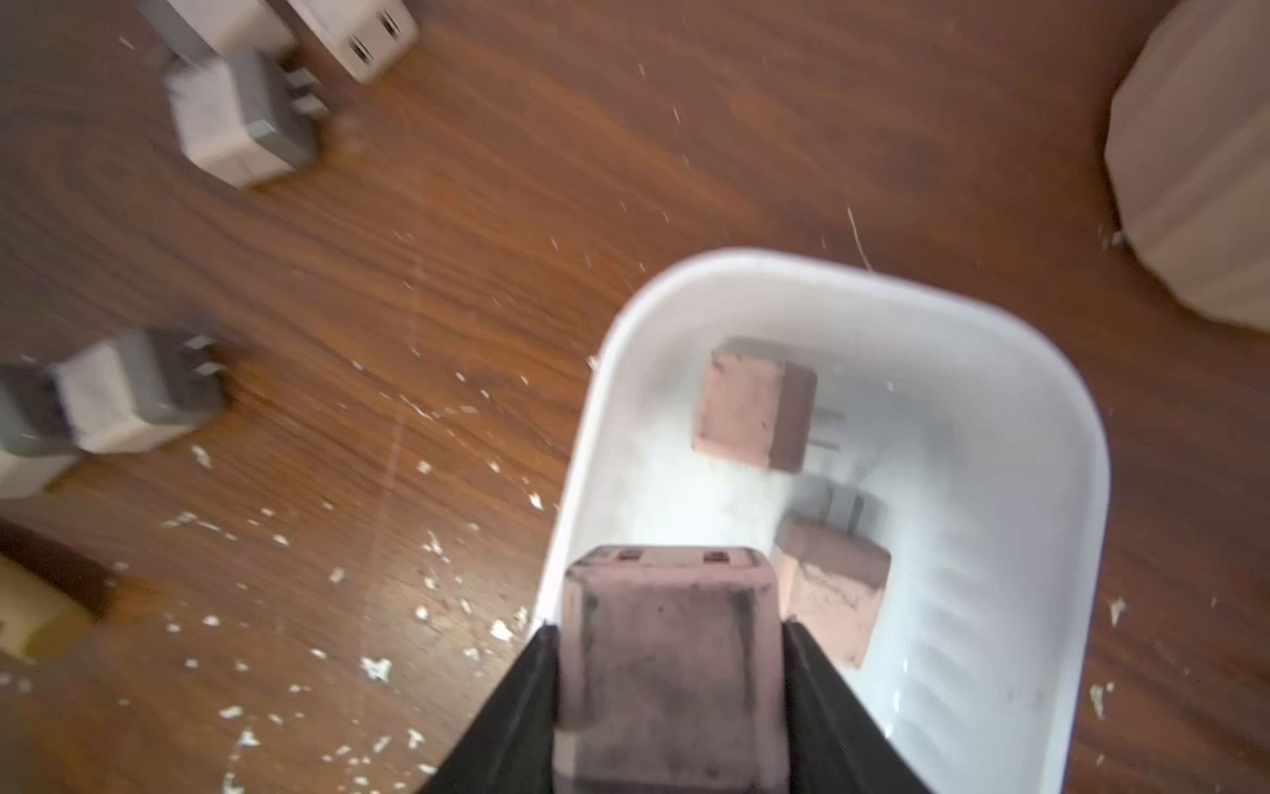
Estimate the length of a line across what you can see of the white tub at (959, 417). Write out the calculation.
Real size ≈ 16.6 cm
Edge pixels: (574, 450), (1095, 581)
Apparent size = √((1095 - 574)² + (581 - 450)²) = 537 px
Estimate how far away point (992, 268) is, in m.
0.207
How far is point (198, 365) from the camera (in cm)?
21.2
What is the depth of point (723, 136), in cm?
21.8
